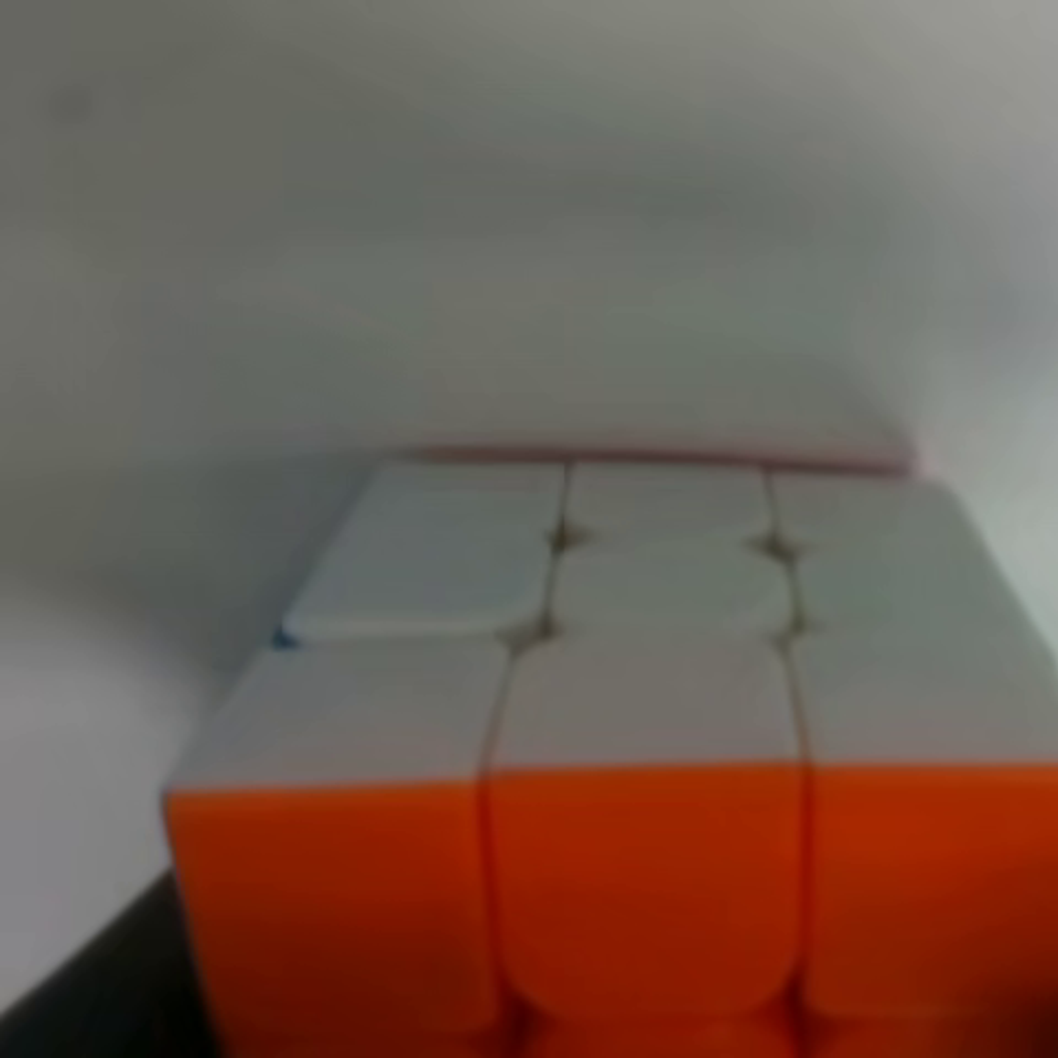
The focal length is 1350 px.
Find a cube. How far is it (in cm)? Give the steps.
Pixel: (620, 880)
Opposite edges: (492, 826), (801, 826)
Span in pixels = 801 - 492 = 309 px
Real span ≈ 2.0 cm
Distance from the camera = focal length × real span / span in pixels = 1350 × 2.0 / 309 = 8.7 cm
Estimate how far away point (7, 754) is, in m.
0.153
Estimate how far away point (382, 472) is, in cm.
13.7
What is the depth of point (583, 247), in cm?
13.0
